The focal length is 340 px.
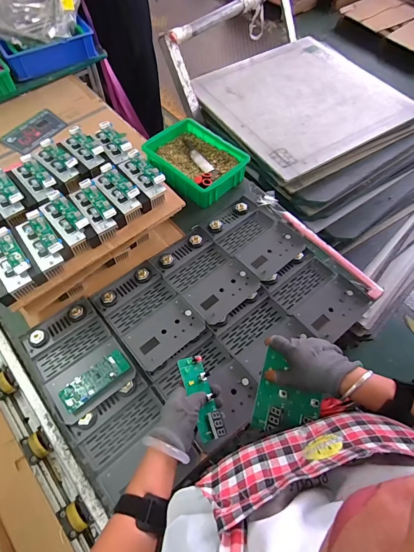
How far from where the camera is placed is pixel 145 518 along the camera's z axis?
1.277 feet

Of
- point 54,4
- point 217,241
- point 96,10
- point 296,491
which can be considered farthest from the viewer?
point 96,10

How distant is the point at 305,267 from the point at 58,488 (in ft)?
2.21

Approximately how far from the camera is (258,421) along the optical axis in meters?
0.51

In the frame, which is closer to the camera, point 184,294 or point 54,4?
point 184,294

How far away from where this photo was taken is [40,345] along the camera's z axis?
67.6cm

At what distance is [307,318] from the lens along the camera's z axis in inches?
28.04

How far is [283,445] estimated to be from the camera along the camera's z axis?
1.054 feet

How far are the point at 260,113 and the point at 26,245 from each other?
873mm

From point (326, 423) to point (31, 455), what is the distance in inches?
21.93

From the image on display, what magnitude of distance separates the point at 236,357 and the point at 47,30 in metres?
1.20

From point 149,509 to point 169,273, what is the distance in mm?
467

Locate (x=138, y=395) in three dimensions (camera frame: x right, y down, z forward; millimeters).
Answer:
(-130, 227, 636)

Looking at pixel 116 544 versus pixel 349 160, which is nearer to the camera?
pixel 116 544

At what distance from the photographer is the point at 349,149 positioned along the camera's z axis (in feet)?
3.49

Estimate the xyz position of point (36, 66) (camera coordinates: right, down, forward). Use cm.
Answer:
(-57.5, -70.7, 113.1)

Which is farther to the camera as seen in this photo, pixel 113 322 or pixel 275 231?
pixel 275 231

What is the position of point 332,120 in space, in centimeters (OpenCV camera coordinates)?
(41.8, -51.8, 111.6)

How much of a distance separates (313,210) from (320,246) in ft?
0.81

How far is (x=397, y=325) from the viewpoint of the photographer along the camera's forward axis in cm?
161.4

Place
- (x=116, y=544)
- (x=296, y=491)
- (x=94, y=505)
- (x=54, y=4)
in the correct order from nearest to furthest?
(x=296, y=491) < (x=116, y=544) < (x=94, y=505) < (x=54, y=4)

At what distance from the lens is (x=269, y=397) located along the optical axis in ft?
1.70

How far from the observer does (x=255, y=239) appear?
81.7cm
